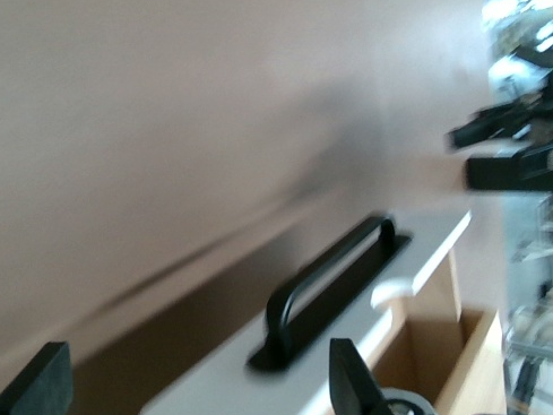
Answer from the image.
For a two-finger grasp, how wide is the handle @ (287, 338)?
3.8 cm

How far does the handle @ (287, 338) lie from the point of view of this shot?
27.0 cm

